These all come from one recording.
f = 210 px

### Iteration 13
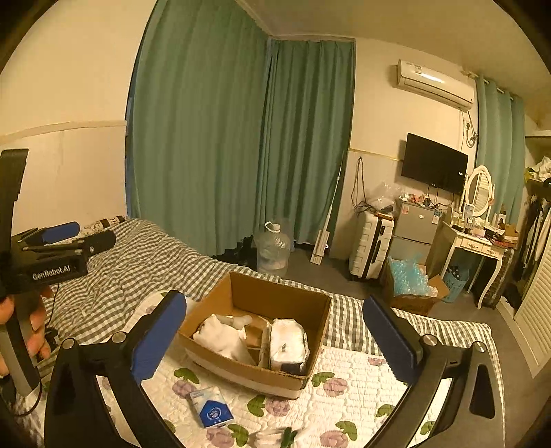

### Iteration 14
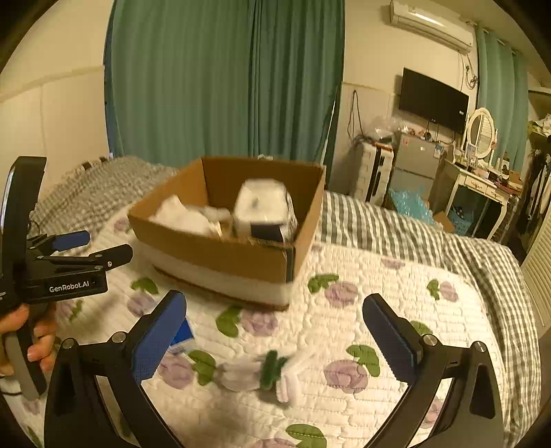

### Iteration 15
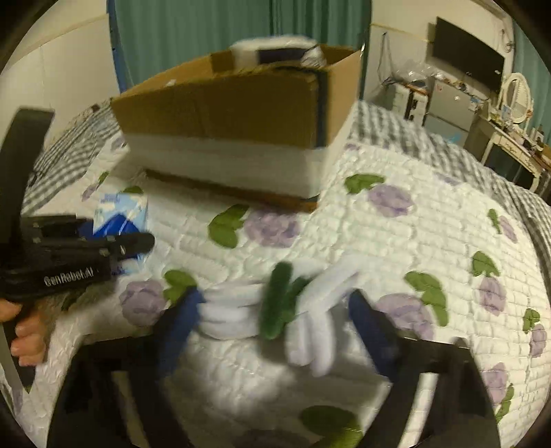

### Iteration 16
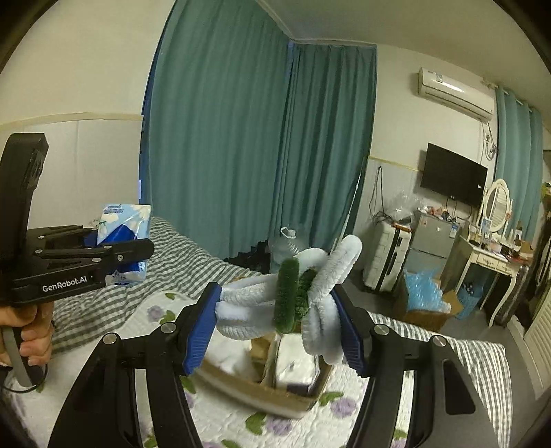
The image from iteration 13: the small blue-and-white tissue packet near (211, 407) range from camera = 0.25 m
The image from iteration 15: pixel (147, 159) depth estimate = 0.18 m
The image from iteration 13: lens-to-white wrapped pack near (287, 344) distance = 0.27 m
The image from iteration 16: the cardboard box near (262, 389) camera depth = 0.21 m
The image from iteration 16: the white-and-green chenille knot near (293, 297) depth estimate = 0.10 m
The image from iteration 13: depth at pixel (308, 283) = 1.82 m
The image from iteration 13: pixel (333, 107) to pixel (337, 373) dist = 2.20 m
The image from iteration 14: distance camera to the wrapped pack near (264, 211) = 0.19 m
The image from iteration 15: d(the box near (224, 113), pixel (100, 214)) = 0.14 m
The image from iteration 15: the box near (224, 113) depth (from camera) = 0.11 m
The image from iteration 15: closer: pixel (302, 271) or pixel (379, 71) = pixel (302, 271)
